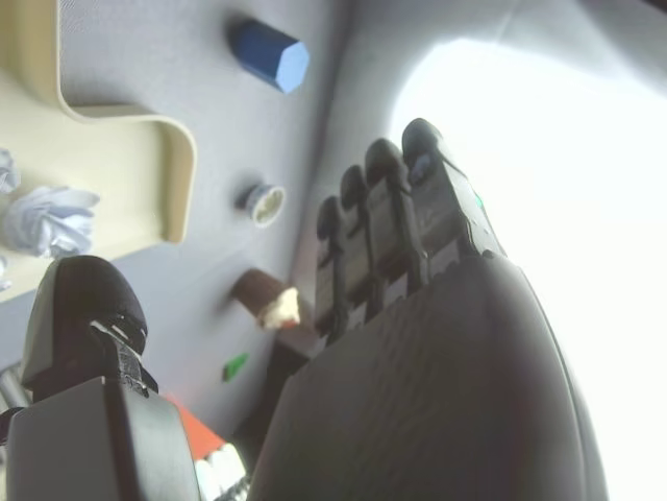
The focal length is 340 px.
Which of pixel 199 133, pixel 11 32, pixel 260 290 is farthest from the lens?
pixel 260 290

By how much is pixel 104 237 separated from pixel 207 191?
8.4cm

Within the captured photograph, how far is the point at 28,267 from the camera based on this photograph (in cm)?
18.2

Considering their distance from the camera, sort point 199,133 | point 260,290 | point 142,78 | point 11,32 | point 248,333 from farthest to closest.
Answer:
point 248,333, point 260,290, point 199,133, point 142,78, point 11,32

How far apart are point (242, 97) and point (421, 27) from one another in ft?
0.52

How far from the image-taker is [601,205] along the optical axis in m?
0.29

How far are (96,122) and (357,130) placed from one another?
256 millimetres

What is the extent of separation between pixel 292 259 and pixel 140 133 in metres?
0.31

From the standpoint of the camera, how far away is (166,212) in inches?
9.60

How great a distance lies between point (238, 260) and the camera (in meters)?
0.38

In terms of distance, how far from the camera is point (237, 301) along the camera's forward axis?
1.410 feet

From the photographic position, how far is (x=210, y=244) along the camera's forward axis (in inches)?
12.45

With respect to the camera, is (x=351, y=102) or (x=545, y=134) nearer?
(x=545, y=134)

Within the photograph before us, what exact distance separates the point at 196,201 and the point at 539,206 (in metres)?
0.30

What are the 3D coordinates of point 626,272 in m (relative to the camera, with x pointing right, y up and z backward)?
(0.247, -0.006, -0.311)

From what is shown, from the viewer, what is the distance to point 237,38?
0.713ft

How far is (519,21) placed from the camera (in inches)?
9.45

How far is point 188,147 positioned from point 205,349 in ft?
0.96

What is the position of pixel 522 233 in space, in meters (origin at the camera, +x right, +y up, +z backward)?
(0.167, 0.034, -0.347)

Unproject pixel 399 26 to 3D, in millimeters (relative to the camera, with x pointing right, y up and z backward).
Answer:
(36, 202, -288)

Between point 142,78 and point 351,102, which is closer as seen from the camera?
point 142,78

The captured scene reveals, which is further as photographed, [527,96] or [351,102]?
[351,102]

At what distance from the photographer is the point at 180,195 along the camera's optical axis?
0.23 metres
